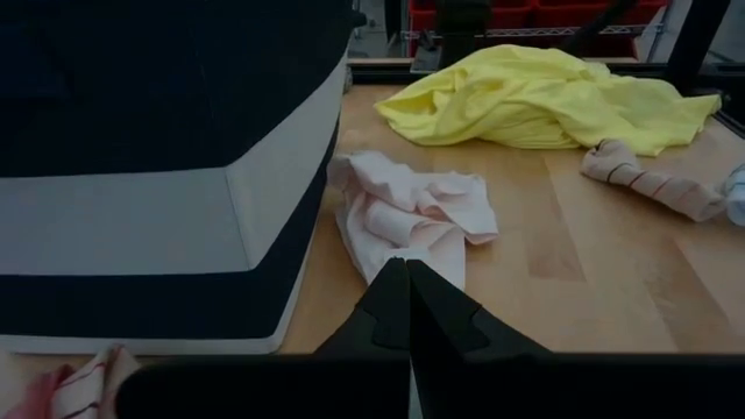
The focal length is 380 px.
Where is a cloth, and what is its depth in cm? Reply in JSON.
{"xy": [520, 97], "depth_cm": 46.8}
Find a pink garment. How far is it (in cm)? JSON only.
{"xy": [68, 393], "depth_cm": 20.8}
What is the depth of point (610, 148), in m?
0.424
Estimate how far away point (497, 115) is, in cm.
47.9
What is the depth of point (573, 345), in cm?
26.0
